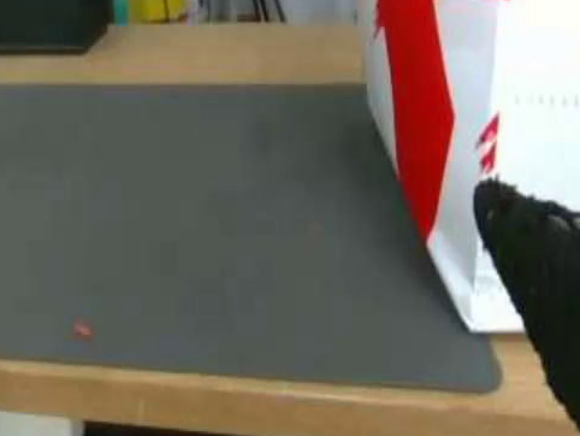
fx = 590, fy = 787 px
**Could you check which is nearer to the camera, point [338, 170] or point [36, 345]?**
point [36, 345]

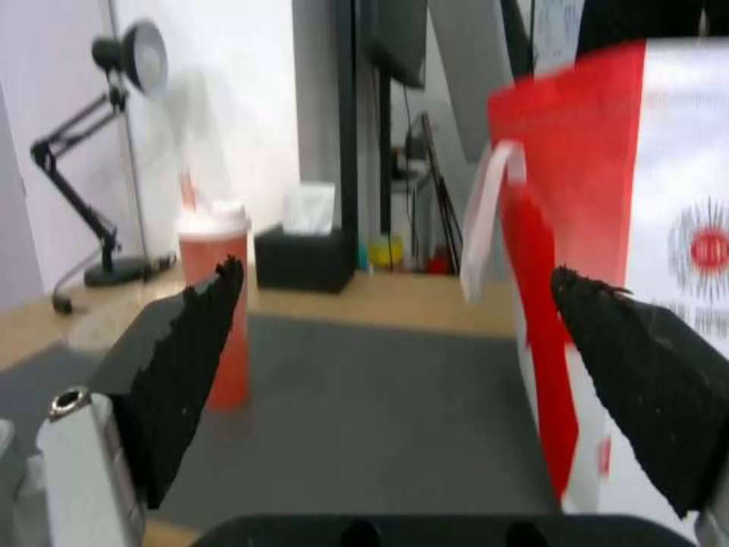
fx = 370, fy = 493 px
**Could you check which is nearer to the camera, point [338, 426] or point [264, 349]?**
point [338, 426]

